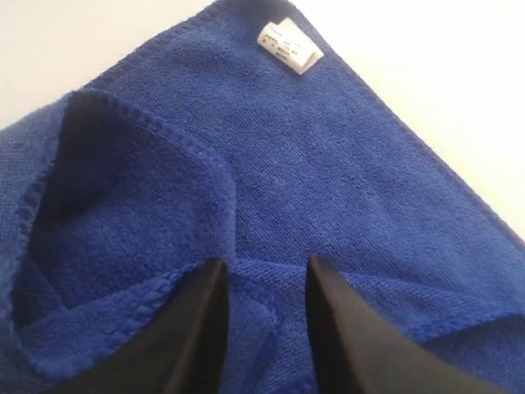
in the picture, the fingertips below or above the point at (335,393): above
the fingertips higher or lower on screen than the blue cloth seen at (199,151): lower
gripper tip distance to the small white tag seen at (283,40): 0.117 meters
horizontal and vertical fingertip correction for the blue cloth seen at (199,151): left: 0.025 meters and up: 0.028 meters
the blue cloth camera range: 0.154 meters
